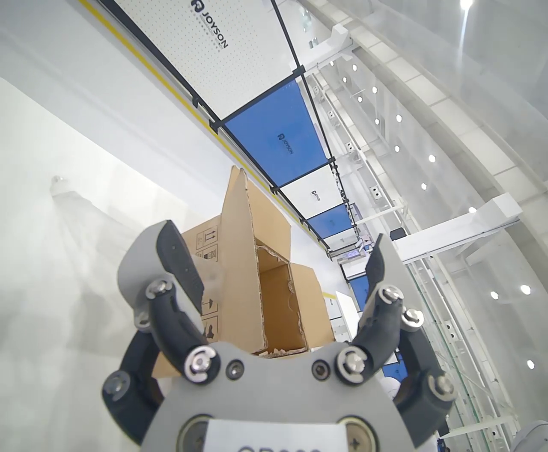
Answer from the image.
Is the spot at column 462, row 186 more than 7 m from where the picture was taken? (yes/no)

no

The spot at column 366, row 25 and the spot at column 65, row 271: which one is nearer to the camera?

the spot at column 65, row 271

what depth is the spot at column 279, row 129 at

2.53 m

Check whether the distance from the camera to the spot at column 325, row 249 exceeds 3.5 m. (yes/no)

yes

Estimate how far the spot at column 326, row 118 lies from the spot at column 462, row 186 in the physical scene.

4.74 m

